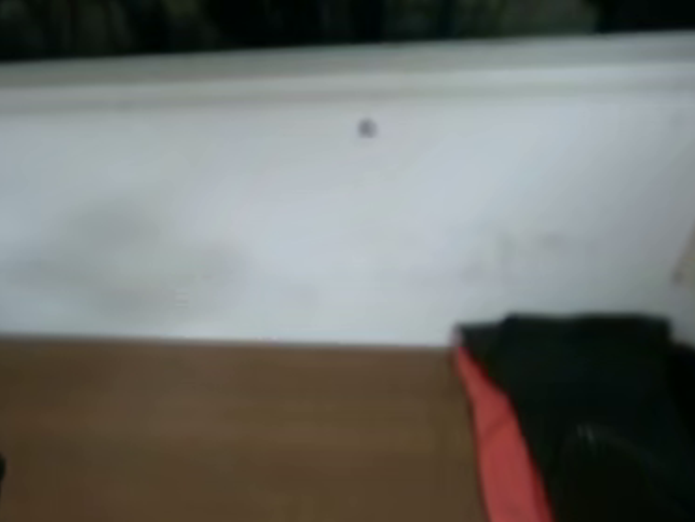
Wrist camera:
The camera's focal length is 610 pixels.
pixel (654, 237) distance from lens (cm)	68.2
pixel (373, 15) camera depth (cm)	64.6
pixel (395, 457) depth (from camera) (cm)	70.5
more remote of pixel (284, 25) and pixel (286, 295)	pixel (286, 295)
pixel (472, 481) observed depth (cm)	68.7
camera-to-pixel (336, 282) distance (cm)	73.7
